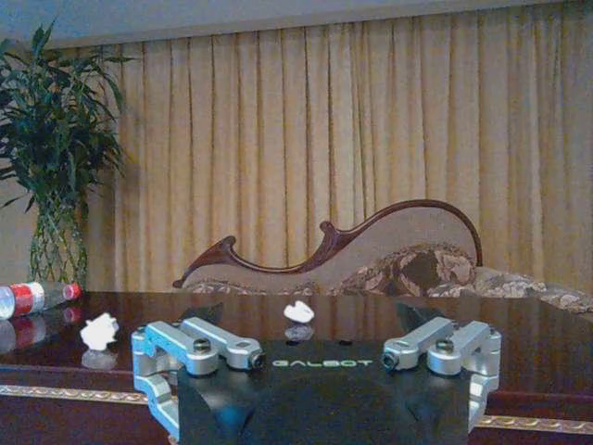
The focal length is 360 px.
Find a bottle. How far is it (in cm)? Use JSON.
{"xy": [21, 298], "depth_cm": 69.0}
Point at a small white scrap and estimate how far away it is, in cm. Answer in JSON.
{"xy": [299, 312], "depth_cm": 62.4}
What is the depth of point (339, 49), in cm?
248.6
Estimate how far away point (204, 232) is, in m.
2.688
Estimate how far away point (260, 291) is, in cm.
186.9
